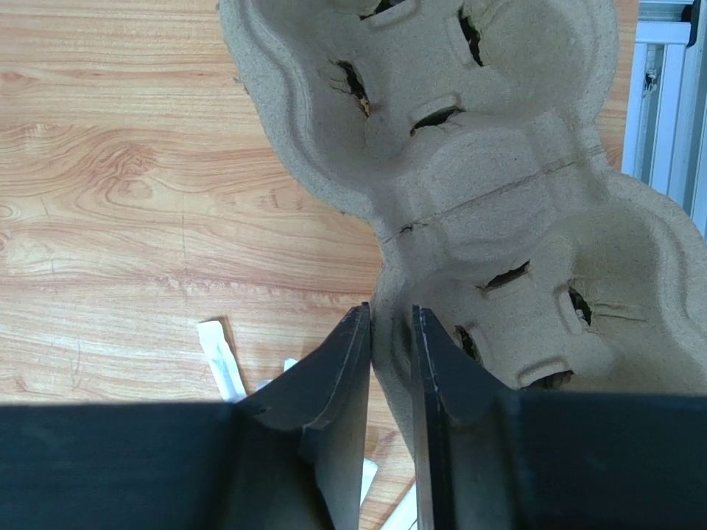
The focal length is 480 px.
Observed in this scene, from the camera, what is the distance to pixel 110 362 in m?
0.259

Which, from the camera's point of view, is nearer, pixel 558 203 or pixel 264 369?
pixel 558 203

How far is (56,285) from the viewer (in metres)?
0.257

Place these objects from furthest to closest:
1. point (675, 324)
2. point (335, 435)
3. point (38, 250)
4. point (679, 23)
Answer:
point (38, 250), point (679, 23), point (675, 324), point (335, 435)

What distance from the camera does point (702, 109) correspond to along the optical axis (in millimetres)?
227

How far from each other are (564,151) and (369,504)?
0.204 meters

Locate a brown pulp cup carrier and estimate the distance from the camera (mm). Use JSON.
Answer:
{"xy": [499, 165], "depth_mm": 136}

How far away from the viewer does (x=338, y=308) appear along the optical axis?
0.782 ft

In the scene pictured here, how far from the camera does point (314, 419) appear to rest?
0.220ft

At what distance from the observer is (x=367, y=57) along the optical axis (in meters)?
0.185

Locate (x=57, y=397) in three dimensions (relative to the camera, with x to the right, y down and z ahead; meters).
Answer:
(-0.158, 0.071, 0.266)

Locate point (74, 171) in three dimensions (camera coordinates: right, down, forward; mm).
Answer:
(-139, -47, 247)

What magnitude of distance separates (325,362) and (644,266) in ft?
0.340

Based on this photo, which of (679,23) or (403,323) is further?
(679,23)

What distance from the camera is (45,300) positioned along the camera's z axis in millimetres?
258

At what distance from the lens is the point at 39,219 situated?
0.253m

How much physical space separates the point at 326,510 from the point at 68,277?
0.783 ft
